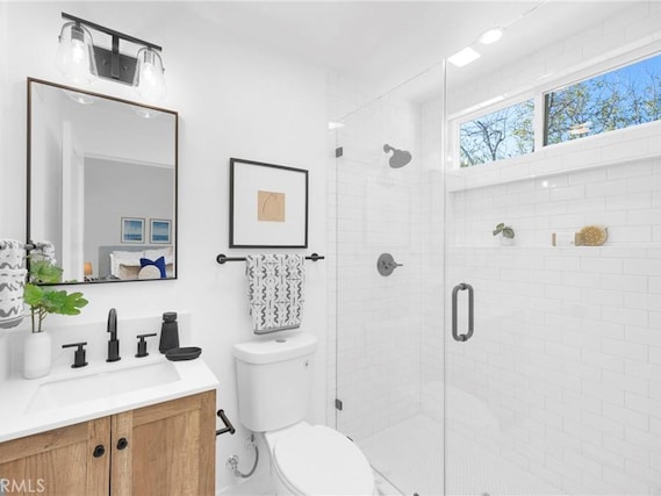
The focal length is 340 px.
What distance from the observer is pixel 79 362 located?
49.8 inches

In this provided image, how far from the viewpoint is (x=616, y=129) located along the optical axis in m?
1.55

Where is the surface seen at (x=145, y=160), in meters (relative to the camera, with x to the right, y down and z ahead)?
(-0.82, -0.39, 1.46)

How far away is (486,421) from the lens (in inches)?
69.8

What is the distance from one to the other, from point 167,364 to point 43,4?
151 cm

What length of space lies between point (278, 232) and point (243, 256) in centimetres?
24

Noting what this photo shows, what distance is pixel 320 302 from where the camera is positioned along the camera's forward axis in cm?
205

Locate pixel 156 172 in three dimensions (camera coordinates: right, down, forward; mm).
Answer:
(-783, -338, 1483)

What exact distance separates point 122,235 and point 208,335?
0.61 m

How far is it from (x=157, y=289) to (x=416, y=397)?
4.82ft

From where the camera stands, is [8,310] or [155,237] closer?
[8,310]

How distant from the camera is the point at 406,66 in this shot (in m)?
2.12

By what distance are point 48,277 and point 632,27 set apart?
2475 millimetres

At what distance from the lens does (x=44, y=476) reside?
0.88 meters

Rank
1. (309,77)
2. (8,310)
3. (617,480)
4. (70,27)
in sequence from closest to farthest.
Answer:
(8,310)
(70,27)
(617,480)
(309,77)

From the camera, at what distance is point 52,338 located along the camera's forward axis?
1.26 m

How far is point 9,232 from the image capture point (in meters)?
1.18

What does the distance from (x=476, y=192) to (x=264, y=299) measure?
1225 millimetres

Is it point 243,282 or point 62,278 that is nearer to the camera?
point 62,278

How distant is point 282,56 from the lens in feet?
6.27

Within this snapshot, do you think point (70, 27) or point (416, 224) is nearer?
point (70, 27)

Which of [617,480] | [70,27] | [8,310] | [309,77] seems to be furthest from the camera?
[309,77]

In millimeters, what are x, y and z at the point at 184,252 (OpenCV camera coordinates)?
(-695, 22, 1572)
